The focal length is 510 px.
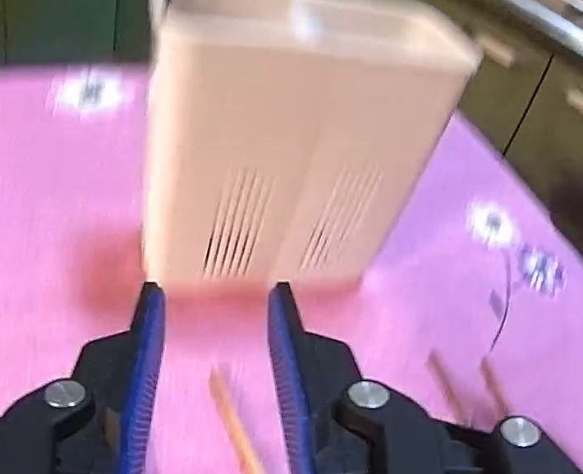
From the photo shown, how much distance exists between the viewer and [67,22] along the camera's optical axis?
55.00 inches

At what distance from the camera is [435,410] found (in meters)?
0.264

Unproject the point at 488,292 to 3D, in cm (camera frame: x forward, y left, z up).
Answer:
(34.0, -14.1, -4.2)

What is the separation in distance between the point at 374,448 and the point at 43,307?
0.221m

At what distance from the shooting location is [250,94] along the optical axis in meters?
0.187

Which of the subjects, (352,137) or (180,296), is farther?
(180,296)

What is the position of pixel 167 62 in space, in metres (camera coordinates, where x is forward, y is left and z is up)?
(0.172, 0.044, 0.064)

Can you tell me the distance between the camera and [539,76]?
2.386 ft

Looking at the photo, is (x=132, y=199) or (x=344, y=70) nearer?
(x=344, y=70)

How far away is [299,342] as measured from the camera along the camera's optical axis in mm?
102

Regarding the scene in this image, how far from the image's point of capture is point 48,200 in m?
0.294

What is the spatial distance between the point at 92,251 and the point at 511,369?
0.270m

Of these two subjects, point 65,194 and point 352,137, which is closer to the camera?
point 352,137

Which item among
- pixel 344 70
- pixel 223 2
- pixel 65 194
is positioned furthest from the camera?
pixel 65 194

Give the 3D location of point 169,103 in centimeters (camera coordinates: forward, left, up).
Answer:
(18.5, 4.6, 5.1)

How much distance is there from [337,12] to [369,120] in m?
0.063

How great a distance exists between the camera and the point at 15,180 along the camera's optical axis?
0.298 meters

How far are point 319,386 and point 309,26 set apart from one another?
7.40 inches

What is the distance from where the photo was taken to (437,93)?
20.9cm

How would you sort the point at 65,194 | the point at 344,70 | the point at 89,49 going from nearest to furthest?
1. the point at 344,70
2. the point at 65,194
3. the point at 89,49

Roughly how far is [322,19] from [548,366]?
0.861 ft

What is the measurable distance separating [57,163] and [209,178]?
0.164 metres

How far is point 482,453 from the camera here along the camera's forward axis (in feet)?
0.252
